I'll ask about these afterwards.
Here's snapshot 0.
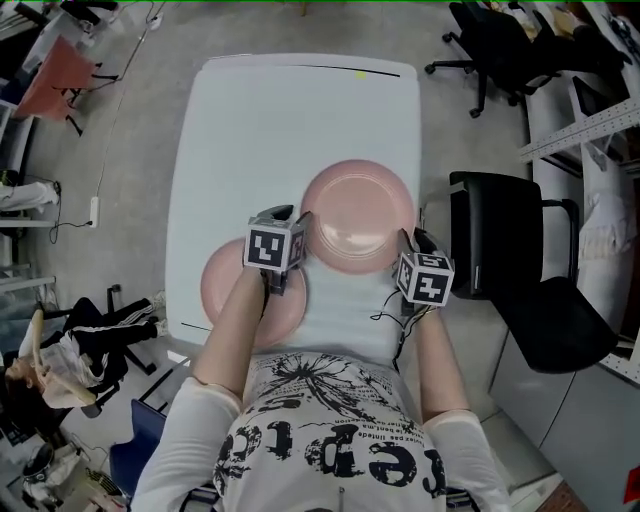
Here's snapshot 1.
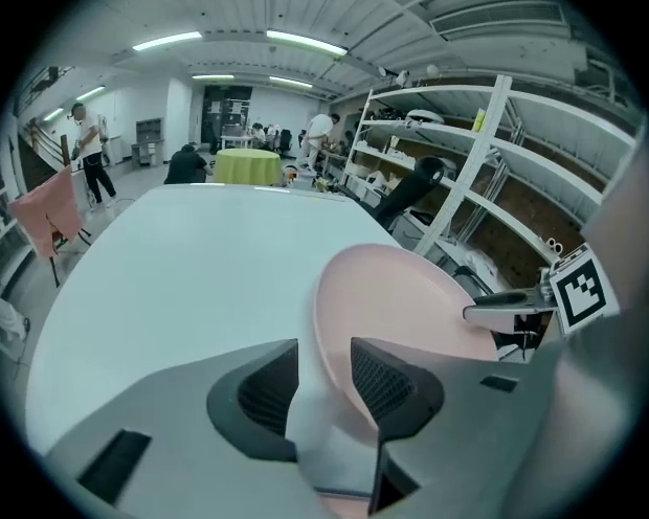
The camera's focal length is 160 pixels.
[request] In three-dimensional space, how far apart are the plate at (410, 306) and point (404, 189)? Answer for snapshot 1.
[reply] around 39.5 in
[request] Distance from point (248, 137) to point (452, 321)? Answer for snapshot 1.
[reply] around 172.3 in
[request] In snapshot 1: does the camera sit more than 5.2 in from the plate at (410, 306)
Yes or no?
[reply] yes
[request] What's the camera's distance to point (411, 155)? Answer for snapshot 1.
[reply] around 74.8 in
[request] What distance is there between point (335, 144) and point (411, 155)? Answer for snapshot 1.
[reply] around 101.1 in
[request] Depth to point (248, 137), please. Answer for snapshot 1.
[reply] around 113.1 in
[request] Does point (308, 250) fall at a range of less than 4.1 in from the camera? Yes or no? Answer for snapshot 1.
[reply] no
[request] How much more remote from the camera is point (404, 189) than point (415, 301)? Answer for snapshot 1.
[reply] around 28.8 in
